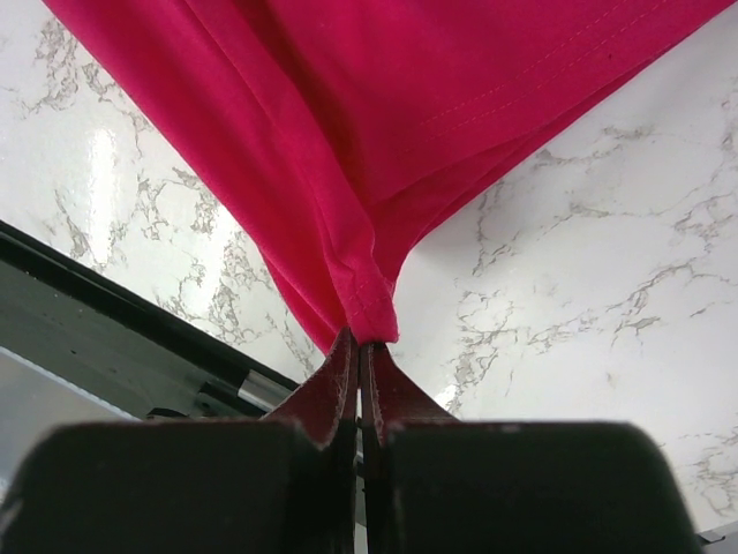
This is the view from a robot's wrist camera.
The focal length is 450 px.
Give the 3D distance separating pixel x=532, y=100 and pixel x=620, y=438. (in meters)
It comes to 0.153 m.
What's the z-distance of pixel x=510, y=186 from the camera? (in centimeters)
It's 19.2 cm away.
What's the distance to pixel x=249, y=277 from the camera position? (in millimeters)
Maybe 266 mm.
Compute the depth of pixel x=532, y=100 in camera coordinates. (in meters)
Its depth is about 0.160 m.
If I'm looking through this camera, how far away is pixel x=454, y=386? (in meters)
Maybe 0.270 m.
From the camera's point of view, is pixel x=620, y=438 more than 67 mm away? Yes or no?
No
